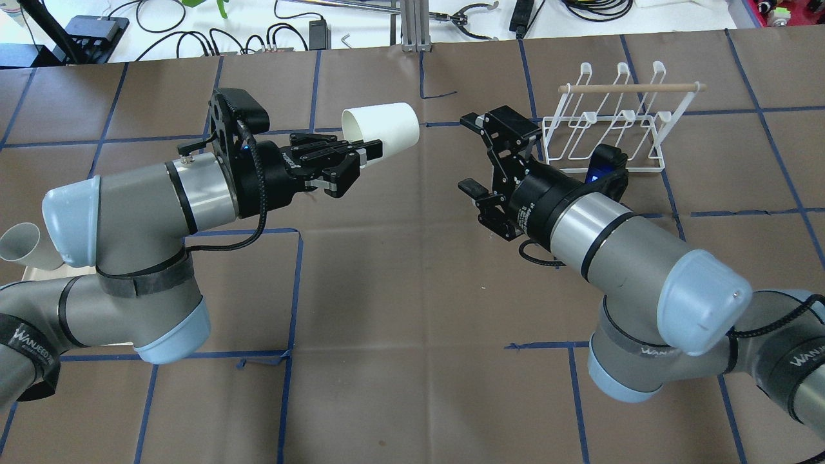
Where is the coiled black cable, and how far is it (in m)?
(593, 10), 1.208 m
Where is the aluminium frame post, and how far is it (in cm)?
(415, 35), 102.6 cm
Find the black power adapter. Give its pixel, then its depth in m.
(318, 31), 1.214 m
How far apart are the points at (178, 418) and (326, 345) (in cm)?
27.3
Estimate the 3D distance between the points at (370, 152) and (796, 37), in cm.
111.4
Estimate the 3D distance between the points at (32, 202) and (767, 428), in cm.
144.4
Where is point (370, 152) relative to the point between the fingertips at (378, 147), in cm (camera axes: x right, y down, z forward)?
-0.7, 1.0, -2.0
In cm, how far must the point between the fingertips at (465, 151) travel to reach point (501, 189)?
8.2
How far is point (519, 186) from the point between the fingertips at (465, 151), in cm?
12.5
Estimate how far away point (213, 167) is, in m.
0.438
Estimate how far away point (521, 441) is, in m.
0.718
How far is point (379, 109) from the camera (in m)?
0.582
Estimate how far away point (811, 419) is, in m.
0.359
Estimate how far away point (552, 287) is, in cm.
82.1
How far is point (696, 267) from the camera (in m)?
0.345
